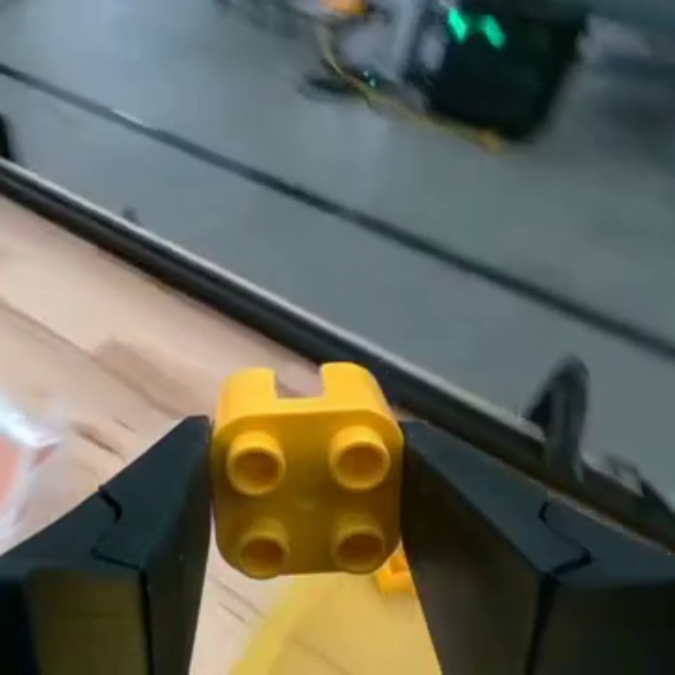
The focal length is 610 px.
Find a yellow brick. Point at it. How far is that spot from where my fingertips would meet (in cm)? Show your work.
Where the fingertips would meet: at (306, 445), depth ≈ 10.9 cm
Yellow brick: at (304, 450), depth ≈ 9.6 cm
Forward = object depth - fingertip depth = 9.6 - 10.9 = -1.3 cm
Right of the fingertips ≈ -0.2 cm
Down from the fingertips ≈ -0.1 cm
Total distance = √(forward² + right² + down²) = √((-1.3)² + (-0.2)² + (-0.1)²) = 1.3 cm
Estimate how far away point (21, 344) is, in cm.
45.1
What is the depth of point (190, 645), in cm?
8.7
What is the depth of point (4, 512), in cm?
32.6
